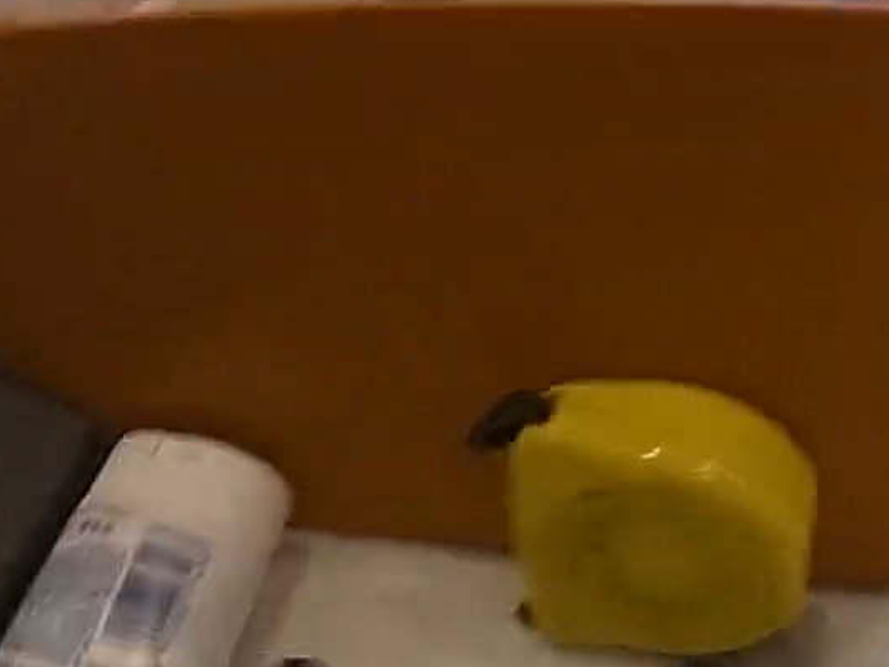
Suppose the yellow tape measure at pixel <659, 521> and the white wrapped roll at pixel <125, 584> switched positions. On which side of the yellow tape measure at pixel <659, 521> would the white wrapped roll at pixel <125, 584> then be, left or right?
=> right
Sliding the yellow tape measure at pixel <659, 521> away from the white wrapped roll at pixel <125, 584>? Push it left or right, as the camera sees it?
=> right
